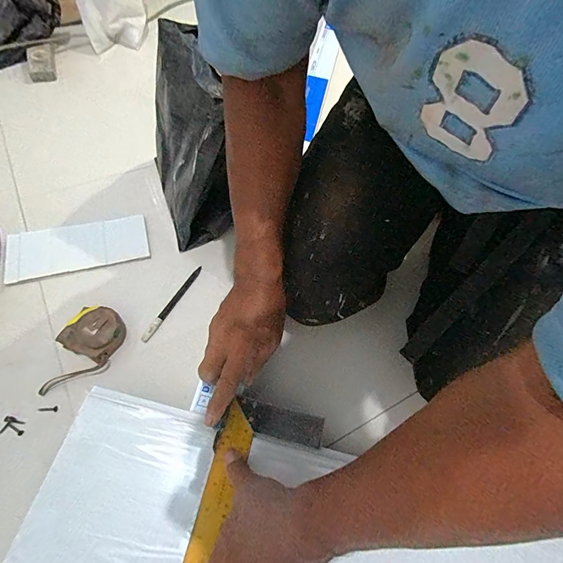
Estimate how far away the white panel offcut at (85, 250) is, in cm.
58.2
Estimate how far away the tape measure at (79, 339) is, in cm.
48.3
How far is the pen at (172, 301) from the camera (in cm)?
54.6
